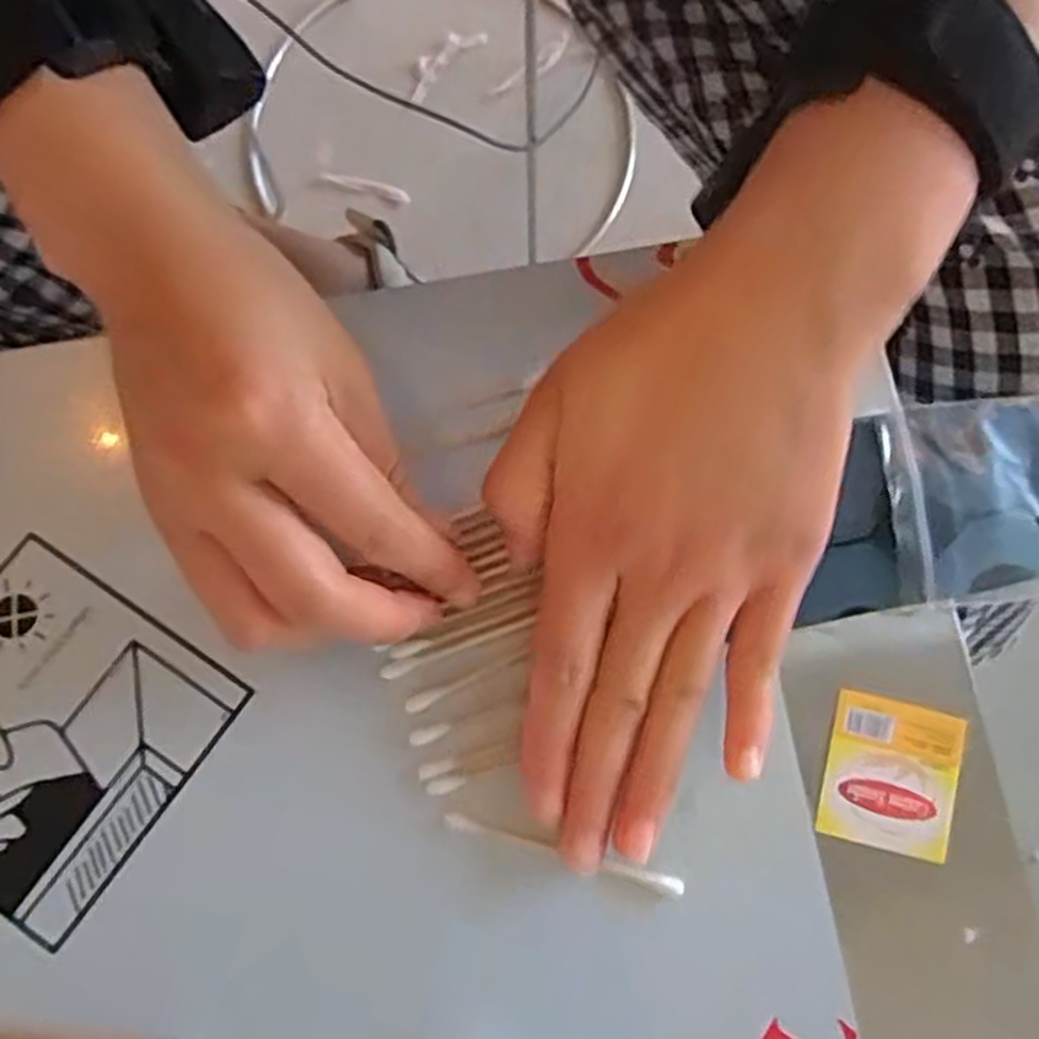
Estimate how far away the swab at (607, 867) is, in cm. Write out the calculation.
Endpoints: (443, 821), (684, 891)
Real span ≈ 7.2 cm
Span in the image = √((684 − 443)² + (891 − 821)²) = 251 px
Focal length ≈ 880 px
Depth = focal length × real span ÷ span in the image = 880 × 7.2 ÷ 251 = 25.2 cm
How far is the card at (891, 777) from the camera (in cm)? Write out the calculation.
Endpoints: (906, 702), (879, 850)
Real span ≈ 4.6 cm
Span in the image = √((906 − 879)² + (850 − 702)²) = 150 px
Depth = focal length × real span ÷ span in the image = 880 × 4.6 ÷ 150 = 27.0 cm
